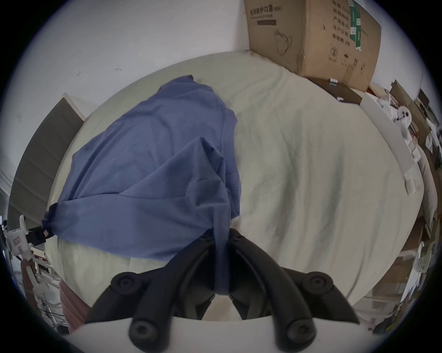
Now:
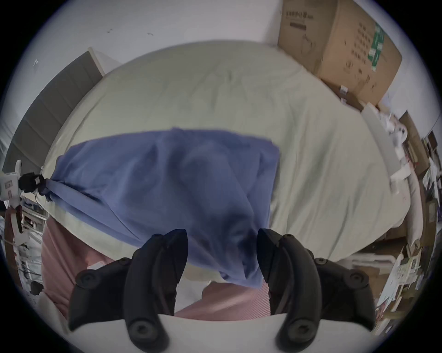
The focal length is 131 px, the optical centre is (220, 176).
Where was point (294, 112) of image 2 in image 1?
[288, 148]
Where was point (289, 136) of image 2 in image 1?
[286, 197]
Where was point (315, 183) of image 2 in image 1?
[323, 256]
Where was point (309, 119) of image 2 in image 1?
[309, 152]
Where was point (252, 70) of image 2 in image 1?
[223, 93]
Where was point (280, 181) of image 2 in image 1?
hidden
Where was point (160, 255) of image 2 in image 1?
on the gripper
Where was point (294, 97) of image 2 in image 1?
[284, 119]
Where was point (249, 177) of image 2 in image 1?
hidden
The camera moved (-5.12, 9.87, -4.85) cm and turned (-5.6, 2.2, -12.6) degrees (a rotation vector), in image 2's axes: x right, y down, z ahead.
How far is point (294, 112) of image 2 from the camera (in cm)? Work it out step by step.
Same point in image 1: (288, 148)
Lens distortion: too large to triangulate
Depth by eye ≈ 22.8 cm
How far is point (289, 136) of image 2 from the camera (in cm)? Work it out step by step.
Same point in image 1: (286, 197)
Lens distortion: too large to triangulate
Depth by eye ≈ 20.3 cm
